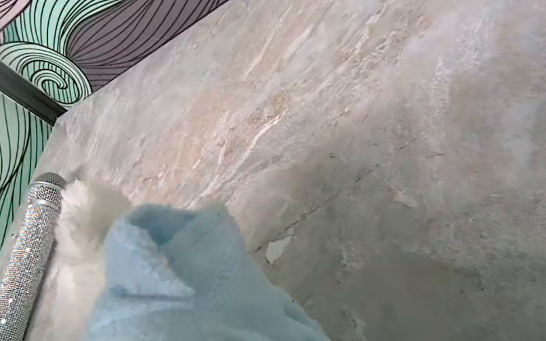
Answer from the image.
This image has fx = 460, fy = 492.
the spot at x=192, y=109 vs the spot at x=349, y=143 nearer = The spot at x=349, y=143
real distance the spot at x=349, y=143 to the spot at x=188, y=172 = 16.4 cm
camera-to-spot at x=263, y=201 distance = 32.7 cm
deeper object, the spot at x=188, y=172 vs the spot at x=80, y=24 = The spot at x=80, y=24
